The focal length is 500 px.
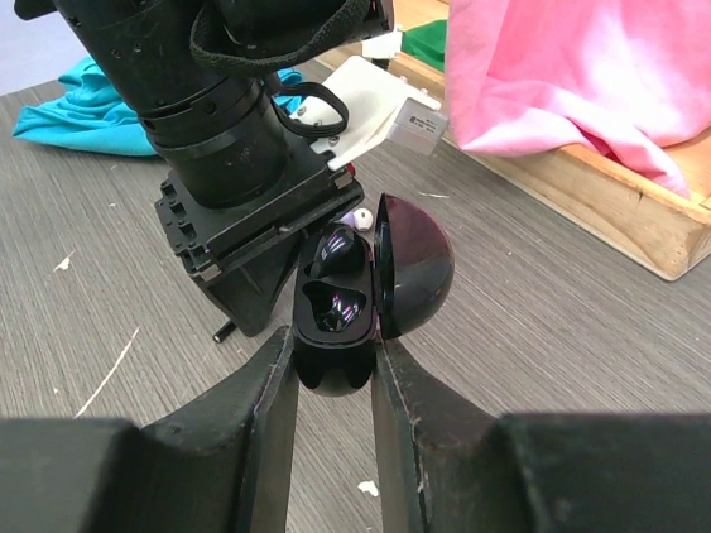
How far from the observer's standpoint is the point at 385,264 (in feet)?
0.39

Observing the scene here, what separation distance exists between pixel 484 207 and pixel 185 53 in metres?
0.27

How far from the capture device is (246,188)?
23.1 centimetres

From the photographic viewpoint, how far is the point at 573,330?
31.6 centimetres

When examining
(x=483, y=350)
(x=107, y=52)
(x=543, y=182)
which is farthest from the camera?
(x=543, y=182)

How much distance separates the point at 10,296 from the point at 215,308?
0.15m

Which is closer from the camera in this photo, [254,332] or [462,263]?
[254,332]

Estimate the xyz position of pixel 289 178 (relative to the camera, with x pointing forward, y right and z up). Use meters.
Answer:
(0.238, -0.031, 0.042)

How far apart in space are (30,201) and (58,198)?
0.078ft

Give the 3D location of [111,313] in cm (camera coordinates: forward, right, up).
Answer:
(33.2, -16.6, -3.2)

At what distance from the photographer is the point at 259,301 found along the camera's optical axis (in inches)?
11.63

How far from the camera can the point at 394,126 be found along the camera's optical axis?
25.1 cm

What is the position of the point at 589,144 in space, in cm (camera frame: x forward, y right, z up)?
(37.1, 17.2, 9.0)

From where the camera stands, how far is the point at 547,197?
0.39 meters

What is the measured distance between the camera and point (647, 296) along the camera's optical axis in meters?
0.33

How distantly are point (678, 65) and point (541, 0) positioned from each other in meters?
0.13

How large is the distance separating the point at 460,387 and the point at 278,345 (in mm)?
190

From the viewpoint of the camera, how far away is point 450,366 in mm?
300

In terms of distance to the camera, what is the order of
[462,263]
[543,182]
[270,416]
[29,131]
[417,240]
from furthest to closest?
[29,131]
[543,182]
[462,263]
[417,240]
[270,416]

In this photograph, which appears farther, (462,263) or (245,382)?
(462,263)

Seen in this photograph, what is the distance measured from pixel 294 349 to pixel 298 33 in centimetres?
11.3

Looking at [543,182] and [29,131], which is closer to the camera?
[543,182]

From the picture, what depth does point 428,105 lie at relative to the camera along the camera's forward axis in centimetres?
25.7
